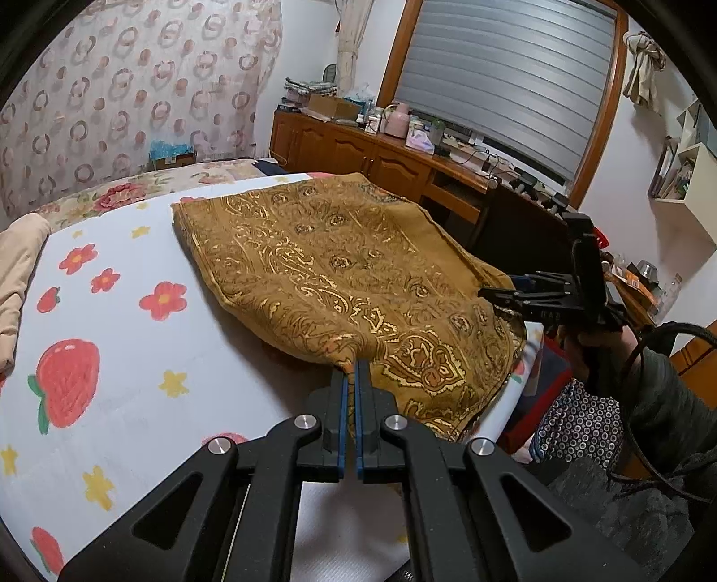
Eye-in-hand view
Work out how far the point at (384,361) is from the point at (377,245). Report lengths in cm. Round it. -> 18 cm
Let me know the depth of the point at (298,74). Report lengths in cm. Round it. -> 161 cm
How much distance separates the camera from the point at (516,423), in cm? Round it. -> 47 cm
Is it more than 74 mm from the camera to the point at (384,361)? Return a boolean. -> True
